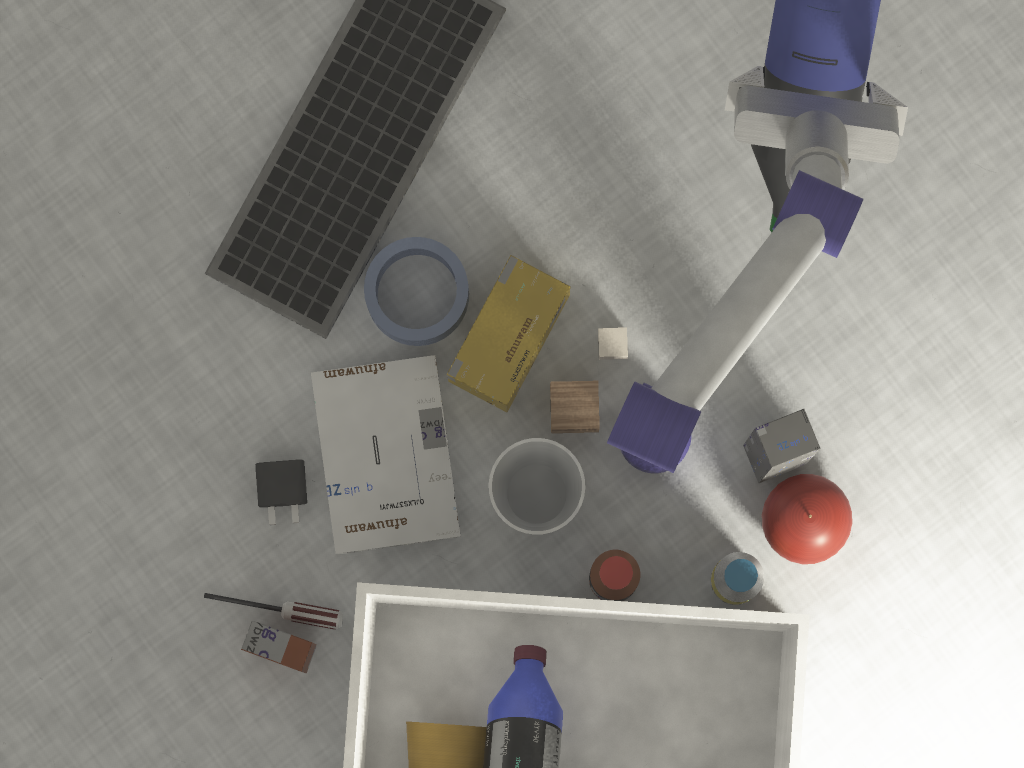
From the lens, the block located at (612, 343) is about 3.61 m away.
The distance from the camera to the screwdriver located at (295, 612) is 3.60 m.
Along the camera's viewing axis, pixel (412, 81) is 3.64 m out.
The z-distance from the camera to the bottle located at (737, 578) is 3.50 m.
The distance from the camera to the cube located at (574, 407) is 3.59 m.
Along the camera's viewing axis, pixel (577, 752) is 3.60 m out.
In camera coordinates, pixel (475, 708) has a depth of 3.60 m.
The straight-line distance between the cube located at (574, 407) and pixel (412, 81) is 0.35 m.
